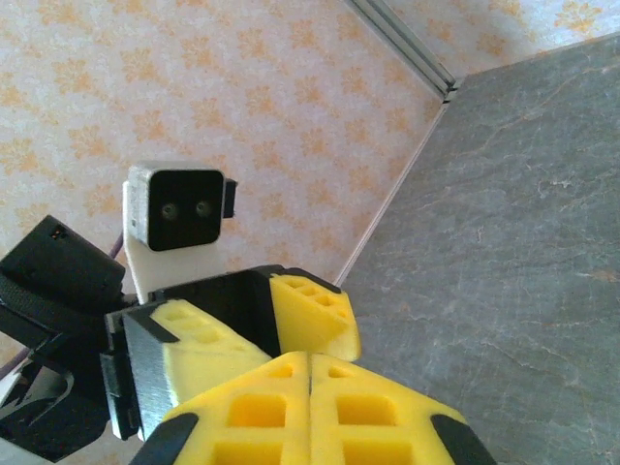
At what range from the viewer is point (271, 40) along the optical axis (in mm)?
653

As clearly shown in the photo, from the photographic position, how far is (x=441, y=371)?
42.6 centimetres

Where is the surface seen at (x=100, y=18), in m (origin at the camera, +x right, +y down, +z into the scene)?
(-0.318, -0.313, 0.558)

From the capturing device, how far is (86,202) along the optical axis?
0.596 meters

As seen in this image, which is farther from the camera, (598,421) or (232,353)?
(598,421)

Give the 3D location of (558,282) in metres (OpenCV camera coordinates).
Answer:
(0.243, 0.053, 0.372)

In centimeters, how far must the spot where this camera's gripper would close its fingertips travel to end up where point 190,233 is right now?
12.4

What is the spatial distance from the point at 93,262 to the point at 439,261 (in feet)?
1.378

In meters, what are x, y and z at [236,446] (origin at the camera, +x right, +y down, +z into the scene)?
(-0.012, 0.033, 0.058)

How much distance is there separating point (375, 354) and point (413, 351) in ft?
0.220

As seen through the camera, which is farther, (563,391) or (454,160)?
(454,160)

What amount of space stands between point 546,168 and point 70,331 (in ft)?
1.652

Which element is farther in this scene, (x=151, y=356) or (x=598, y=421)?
(x=598, y=421)

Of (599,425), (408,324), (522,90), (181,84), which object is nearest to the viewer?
(599,425)

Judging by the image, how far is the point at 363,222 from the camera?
78.6 cm

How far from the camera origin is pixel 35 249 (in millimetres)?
208

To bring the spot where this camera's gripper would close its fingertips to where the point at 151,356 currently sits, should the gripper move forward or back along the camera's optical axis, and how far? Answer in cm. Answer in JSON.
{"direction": "forward", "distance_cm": 4.3}

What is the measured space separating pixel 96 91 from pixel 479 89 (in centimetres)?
62.2

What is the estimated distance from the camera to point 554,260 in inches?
15.26

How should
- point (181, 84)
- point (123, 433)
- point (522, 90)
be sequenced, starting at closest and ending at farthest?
point (123, 433) < point (522, 90) < point (181, 84)

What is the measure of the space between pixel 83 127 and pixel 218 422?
64.3cm

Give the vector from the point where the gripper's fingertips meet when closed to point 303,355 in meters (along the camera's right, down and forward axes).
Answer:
(-0.003, -0.006, -0.006)

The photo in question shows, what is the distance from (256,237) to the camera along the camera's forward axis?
2.330 feet

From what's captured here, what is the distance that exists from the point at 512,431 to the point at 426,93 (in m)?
0.648

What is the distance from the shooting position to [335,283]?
2.379 ft

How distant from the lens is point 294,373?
8.0 centimetres

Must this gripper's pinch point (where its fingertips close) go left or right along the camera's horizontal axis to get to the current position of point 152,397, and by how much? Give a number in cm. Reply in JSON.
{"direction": "left", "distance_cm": 6.0}
